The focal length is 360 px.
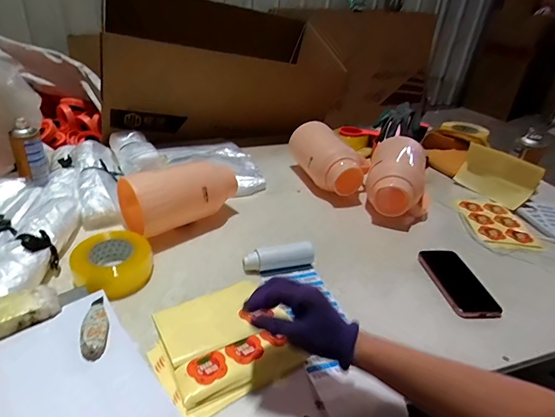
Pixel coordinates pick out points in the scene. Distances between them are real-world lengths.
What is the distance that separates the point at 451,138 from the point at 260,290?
954mm

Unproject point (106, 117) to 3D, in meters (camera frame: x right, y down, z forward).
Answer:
(-0.544, -0.288, 1.110)

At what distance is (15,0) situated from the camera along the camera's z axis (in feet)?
6.749

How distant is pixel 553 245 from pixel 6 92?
1256 mm

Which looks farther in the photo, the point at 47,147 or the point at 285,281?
the point at 47,147

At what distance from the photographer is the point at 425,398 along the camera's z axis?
440 millimetres

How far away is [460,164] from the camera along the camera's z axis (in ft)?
3.572

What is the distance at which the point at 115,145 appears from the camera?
102.6 cm

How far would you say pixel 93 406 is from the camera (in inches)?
16.67

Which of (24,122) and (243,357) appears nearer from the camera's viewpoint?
(243,357)

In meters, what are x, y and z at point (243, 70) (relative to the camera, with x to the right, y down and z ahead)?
(-0.121, -0.483, 1.271)

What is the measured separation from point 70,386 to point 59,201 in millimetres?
440

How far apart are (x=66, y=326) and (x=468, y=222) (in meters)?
0.871

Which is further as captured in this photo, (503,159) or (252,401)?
(503,159)

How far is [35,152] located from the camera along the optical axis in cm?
80.1

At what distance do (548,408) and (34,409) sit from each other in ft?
1.878

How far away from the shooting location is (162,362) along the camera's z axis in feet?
1.671

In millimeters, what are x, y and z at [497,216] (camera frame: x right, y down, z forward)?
(530, 18, 948)

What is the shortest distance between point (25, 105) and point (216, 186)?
1.639 feet

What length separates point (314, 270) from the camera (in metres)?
0.724

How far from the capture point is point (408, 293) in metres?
0.706

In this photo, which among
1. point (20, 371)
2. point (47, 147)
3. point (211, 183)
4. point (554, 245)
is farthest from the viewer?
point (47, 147)

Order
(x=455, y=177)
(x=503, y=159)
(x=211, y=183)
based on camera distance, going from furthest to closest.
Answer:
(x=455, y=177)
(x=503, y=159)
(x=211, y=183)
